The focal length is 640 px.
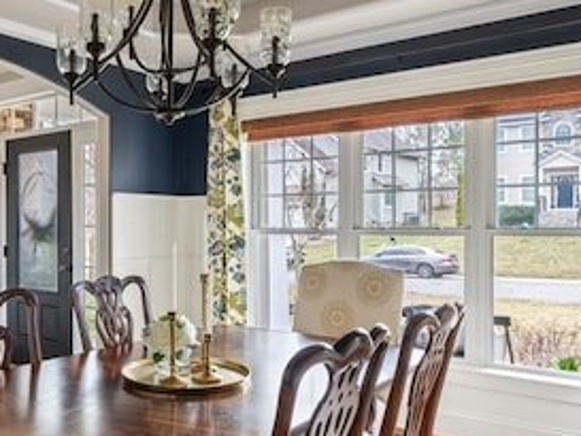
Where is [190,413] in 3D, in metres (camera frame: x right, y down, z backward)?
(-0.30, 0.57, -1.82)

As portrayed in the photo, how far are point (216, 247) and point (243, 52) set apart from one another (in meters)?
2.14

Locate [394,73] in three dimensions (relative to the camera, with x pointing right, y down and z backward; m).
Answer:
(0.60, -0.89, -4.14)

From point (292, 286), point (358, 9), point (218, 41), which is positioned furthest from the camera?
point (292, 286)

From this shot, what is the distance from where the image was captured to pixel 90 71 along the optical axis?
2062mm

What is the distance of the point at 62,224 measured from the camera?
16.3ft

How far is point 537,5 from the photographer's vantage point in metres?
3.70

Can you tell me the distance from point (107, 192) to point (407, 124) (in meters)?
2.06

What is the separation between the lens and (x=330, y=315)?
3316 mm

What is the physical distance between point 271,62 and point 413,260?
2239mm

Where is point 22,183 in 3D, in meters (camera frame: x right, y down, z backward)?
(-2.38, -0.30, -5.31)

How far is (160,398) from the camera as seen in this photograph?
1.96m

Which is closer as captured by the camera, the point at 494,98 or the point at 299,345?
the point at 299,345

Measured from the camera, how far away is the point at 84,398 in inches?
74.7

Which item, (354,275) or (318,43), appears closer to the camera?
(354,275)

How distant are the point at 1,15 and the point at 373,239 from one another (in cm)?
268

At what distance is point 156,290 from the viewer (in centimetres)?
482

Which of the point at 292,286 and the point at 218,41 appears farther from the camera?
the point at 292,286

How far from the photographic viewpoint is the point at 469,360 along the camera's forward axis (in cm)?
397

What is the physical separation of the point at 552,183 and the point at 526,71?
0.63 m

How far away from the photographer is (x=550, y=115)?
3835mm

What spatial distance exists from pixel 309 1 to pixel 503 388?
2485 mm

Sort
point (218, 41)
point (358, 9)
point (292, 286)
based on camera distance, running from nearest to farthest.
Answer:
point (218, 41) → point (358, 9) → point (292, 286)
